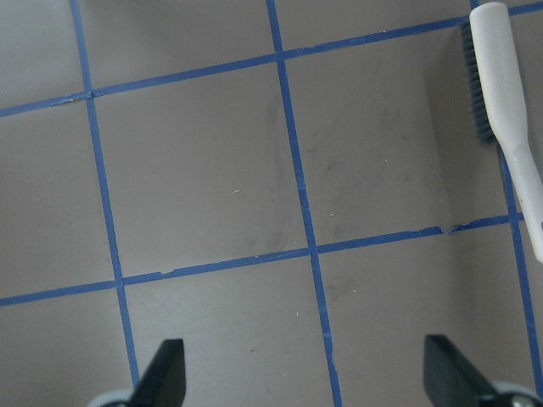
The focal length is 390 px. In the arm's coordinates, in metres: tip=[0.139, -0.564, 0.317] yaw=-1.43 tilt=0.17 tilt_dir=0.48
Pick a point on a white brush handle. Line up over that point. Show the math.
White brush handle: at (524, 174)
Spot straight below the gripper: (301, 266)
Error right in the picture ≈ 0.230 m
Error up in the picture ≈ 0.096 m
Picture right, in the arm's axes = (cos(yaw), sin(yaw)) = (cos(-1.43), sin(-1.43)) = (0.140, -0.990)
Picture up, in the arm's axes = (-sin(yaw), cos(yaw)) = (0.990, 0.140)
Move = error right * picture right + error up * picture up = 0.230 * (0.140, -0.990) + 0.096 * (0.990, 0.140) = (0.127, -0.214) m
New position = tip + move = (0.139, -0.564) + (0.127, -0.214) = (0.266, -0.778) m
Length of the move = sqrt(0.127^2 + (-0.214)^2) = 0.249 m
Lined up already (within 0.02 m)? 0.249 >= 0.02, so no
